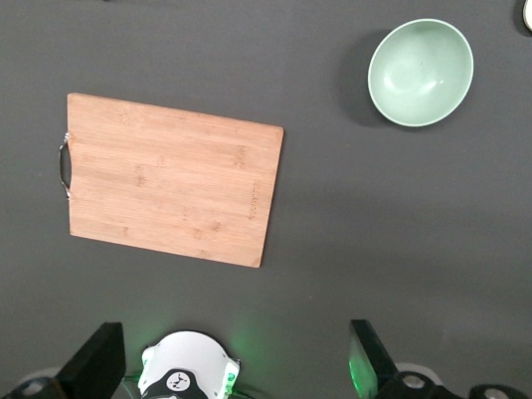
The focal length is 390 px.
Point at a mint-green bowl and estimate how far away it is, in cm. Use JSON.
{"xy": [422, 66], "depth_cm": 54.0}
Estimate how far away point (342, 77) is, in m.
0.559
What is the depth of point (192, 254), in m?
0.655
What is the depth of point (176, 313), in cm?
71.0
